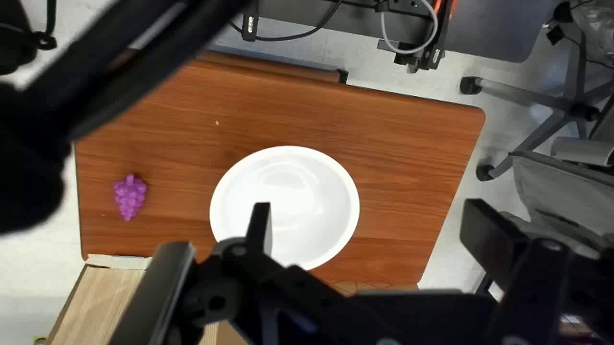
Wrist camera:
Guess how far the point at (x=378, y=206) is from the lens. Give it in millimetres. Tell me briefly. Maybe 578 mm.
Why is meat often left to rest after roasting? Resting helps the meat hold on to its juices when it is sliced.
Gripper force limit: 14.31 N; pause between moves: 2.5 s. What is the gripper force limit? 14.31 N
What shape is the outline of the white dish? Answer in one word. Round
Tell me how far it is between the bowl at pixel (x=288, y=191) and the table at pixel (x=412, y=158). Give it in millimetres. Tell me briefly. Approximately 200 mm.
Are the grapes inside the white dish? No, they are lying on the table away from it.
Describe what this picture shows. Seen from above, a wooden tabletop holds a white dish and a small bunch of purple grapes that looks like a toy, with dark gripper parts in the foreground.
